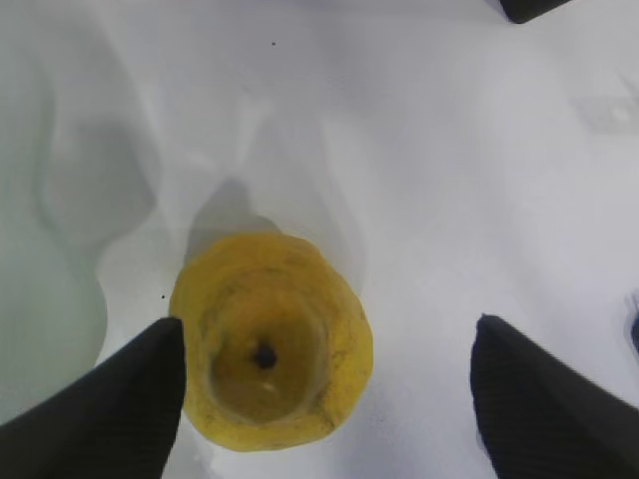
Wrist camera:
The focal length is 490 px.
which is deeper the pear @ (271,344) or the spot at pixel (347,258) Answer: The spot at pixel (347,258)
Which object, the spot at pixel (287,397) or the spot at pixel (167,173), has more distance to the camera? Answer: The spot at pixel (167,173)
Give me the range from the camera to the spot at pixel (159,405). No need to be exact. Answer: 10 cm
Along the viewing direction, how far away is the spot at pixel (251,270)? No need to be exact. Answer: 15 cm
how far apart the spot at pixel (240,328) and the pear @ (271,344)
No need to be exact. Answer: 1 cm
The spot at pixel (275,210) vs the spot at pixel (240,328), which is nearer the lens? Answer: The spot at pixel (240,328)
